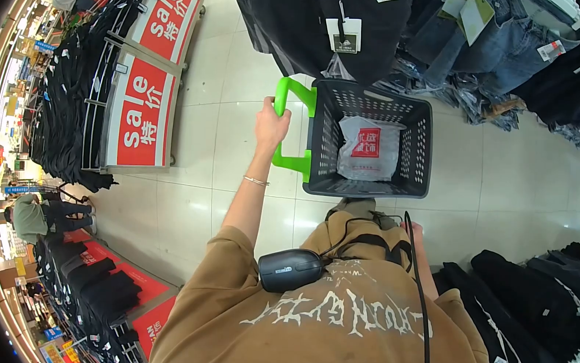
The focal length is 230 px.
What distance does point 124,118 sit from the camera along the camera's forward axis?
3.102 feet

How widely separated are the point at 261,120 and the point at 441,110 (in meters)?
1.020

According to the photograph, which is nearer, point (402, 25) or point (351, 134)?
point (402, 25)

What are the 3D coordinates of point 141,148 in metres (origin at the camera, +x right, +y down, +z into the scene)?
(-0.869, -0.181, 1.101)

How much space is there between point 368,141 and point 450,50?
678 mm

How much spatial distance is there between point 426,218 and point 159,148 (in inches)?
64.27

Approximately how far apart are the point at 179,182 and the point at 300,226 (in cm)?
88.6

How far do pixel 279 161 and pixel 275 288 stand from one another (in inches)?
11.31

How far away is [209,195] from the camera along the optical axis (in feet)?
4.759

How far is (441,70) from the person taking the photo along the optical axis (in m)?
0.487

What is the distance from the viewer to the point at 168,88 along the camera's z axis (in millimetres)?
1214

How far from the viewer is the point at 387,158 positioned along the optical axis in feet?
3.405

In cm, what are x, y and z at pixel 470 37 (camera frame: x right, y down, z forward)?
(39.7, -32.4, 30.4)

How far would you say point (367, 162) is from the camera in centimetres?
108.4

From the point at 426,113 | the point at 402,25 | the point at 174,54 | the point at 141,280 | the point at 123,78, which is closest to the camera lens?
the point at 402,25

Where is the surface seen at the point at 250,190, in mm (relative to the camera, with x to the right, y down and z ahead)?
(-71, 16, 407)

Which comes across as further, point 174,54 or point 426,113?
point 174,54

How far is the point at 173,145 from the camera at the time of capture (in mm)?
1435

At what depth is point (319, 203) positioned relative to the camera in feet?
4.300

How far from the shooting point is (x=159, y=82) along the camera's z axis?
114.0 centimetres

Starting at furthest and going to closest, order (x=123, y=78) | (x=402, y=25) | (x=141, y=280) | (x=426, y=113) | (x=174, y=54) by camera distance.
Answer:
(x=141, y=280) > (x=174, y=54) > (x=123, y=78) > (x=426, y=113) > (x=402, y=25)

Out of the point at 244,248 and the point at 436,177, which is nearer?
the point at 244,248

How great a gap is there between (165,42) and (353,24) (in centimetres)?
130.3
